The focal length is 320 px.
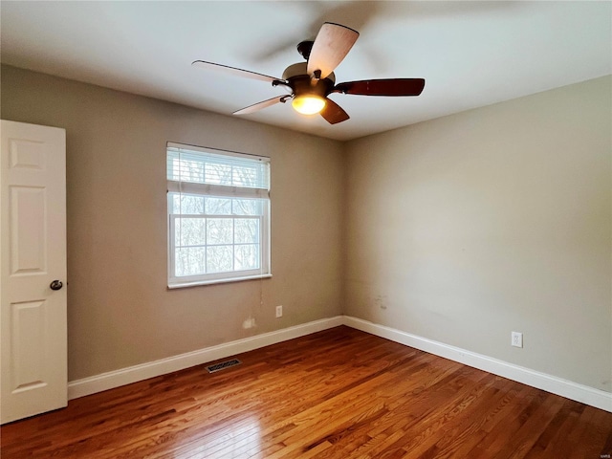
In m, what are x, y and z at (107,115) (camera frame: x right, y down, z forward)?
(-1.63, -0.94, 2.65)

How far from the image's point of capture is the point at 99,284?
2627 millimetres

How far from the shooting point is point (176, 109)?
298 cm

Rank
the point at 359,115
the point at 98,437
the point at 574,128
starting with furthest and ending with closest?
the point at 359,115
the point at 574,128
the point at 98,437

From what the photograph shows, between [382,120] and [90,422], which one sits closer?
[90,422]

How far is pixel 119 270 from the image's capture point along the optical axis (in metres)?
2.72

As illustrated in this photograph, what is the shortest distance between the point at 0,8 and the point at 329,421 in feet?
10.0

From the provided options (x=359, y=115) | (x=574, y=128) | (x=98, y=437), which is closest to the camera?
(x=98, y=437)

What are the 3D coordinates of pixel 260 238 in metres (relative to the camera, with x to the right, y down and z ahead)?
(-0.51, 0.10, 3.62)

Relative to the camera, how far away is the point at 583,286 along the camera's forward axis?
248 centimetres

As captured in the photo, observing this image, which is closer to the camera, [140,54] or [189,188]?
[140,54]

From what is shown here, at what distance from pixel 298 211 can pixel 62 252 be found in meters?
2.34

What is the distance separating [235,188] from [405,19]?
2.17 metres

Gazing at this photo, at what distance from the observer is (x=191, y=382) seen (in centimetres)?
275

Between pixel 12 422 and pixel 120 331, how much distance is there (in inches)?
32.1

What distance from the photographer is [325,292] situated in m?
4.21

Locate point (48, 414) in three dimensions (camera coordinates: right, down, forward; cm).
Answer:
(-182, 131, 228)

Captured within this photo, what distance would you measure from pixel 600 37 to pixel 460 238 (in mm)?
1795

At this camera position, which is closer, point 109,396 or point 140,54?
point 140,54

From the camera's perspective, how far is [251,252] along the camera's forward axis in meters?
3.57

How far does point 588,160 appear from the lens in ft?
8.04

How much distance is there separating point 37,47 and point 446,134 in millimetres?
3364

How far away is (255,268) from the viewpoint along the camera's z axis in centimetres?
359
